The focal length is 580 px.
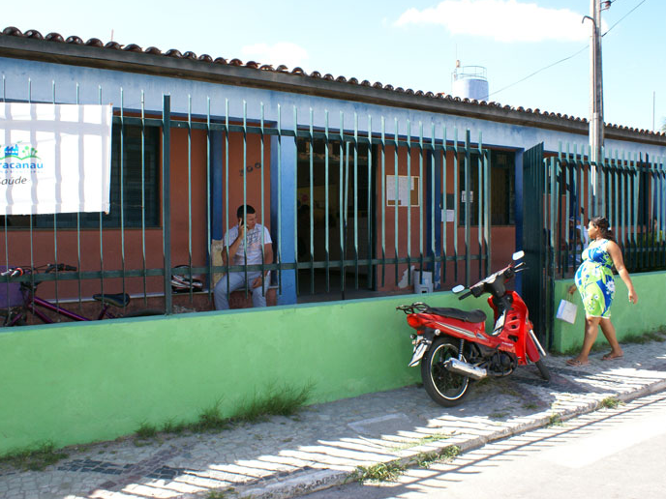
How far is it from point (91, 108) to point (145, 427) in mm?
2366

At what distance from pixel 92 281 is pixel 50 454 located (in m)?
3.44

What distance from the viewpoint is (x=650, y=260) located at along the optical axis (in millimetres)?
8045

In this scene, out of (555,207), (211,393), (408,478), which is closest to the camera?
(408,478)

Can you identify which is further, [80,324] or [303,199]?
[303,199]

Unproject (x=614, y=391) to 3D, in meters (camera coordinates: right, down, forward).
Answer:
(2.64, 1.33, 5.37)

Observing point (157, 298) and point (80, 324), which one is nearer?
point (80, 324)

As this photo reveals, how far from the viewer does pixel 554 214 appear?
6.56 m

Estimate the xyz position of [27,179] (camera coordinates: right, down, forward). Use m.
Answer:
(-2.16, -0.50, 4.15)

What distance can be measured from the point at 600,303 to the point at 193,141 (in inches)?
225

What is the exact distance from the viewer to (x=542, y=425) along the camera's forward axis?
4.65 metres

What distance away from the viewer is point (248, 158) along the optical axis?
8743 mm

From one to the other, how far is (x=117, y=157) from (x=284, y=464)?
5.23 m

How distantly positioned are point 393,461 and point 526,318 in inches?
94.7

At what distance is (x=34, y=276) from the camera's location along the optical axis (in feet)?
13.5

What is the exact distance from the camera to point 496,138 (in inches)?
423

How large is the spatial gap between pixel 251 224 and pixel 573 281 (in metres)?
3.82

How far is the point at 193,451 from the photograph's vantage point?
3.99 meters

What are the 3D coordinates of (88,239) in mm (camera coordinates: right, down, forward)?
(-3111, -130, 7440)

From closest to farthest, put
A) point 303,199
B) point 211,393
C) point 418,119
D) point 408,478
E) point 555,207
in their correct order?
point 408,478 → point 211,393 → point 555,207 → point 418,119 → point 303,199

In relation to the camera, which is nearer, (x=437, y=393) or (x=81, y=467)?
(x=81, y=467)

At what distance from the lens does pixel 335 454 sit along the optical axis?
395 cm

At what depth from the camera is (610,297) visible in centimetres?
615
